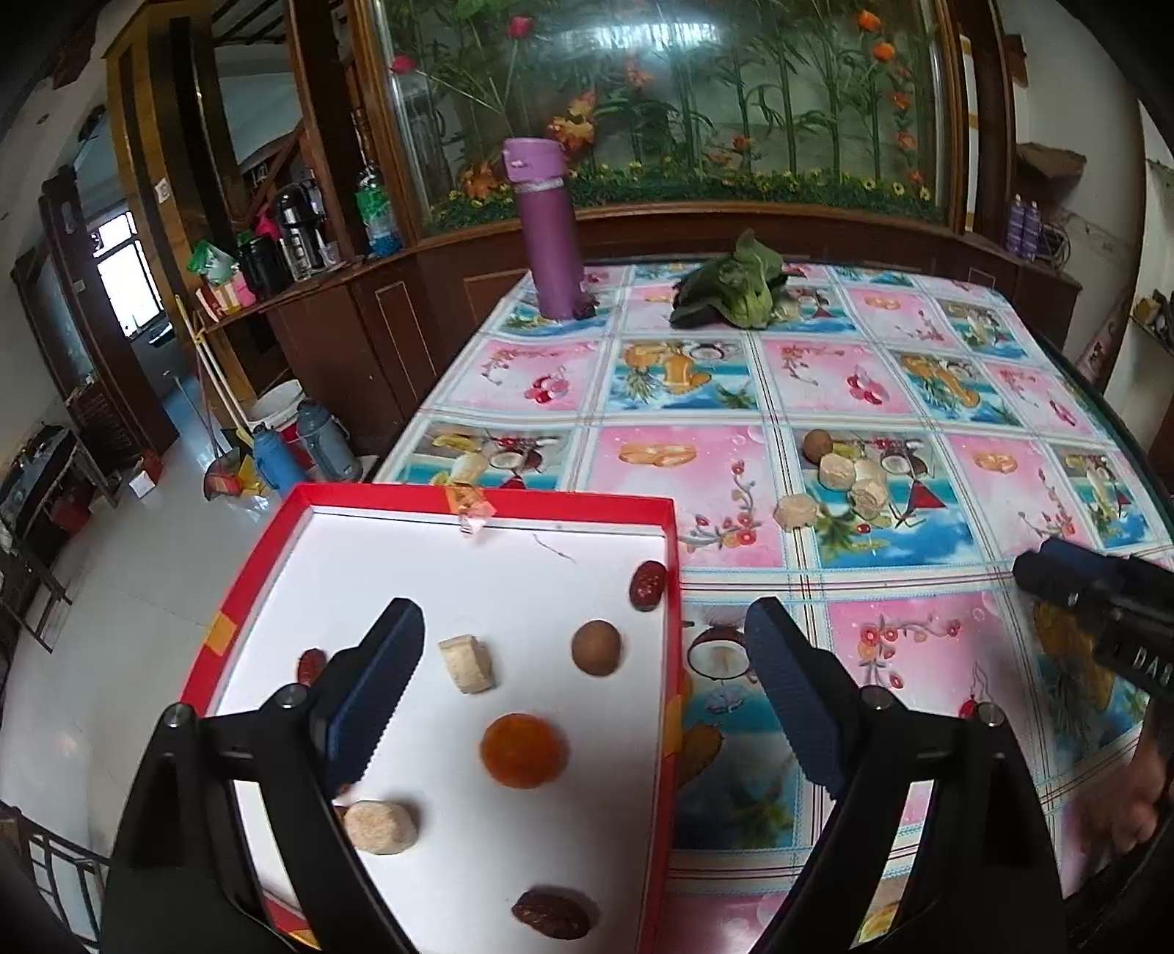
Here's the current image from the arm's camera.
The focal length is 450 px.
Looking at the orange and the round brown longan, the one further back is the round brown longan.
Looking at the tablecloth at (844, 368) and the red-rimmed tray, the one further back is the tablecloth.
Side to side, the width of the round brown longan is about 2.4 cm.
